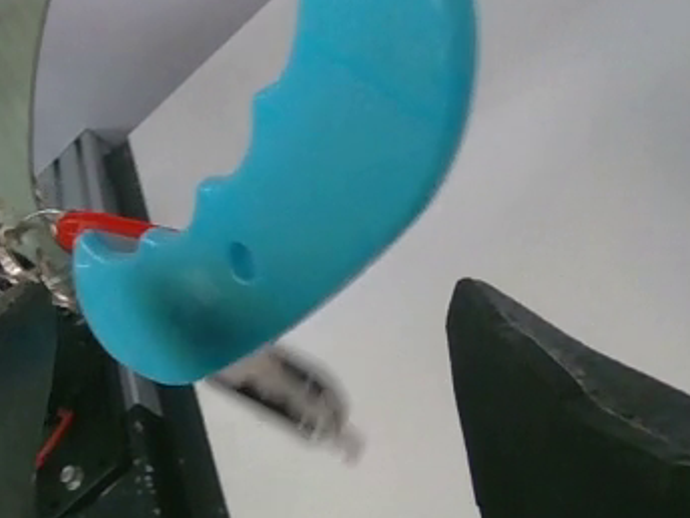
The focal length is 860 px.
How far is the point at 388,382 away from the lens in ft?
1.330

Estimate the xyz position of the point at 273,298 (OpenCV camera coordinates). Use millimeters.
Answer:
(-10, 5, 122)

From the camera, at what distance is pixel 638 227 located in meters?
0.369

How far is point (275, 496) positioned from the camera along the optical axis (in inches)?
16.16

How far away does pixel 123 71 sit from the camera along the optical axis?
75.9 cm

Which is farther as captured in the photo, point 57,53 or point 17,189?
point 57,53

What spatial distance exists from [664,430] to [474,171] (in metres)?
0.363

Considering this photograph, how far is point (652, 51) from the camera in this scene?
16.34 inches

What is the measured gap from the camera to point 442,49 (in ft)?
0.286

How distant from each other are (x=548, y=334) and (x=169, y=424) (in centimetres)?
40.7

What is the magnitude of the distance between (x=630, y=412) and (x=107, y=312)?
0.093m

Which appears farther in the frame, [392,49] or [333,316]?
[333,316]

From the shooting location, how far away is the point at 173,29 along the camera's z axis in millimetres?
750

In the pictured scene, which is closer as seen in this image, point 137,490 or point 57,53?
point 137,490

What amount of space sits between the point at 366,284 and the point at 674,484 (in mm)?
377

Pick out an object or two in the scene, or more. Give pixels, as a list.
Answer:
- small red tag (87, 221)

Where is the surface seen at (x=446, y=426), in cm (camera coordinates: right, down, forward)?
(4.1, 6.9, 37.3)

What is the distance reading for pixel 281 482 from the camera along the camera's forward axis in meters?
0.412
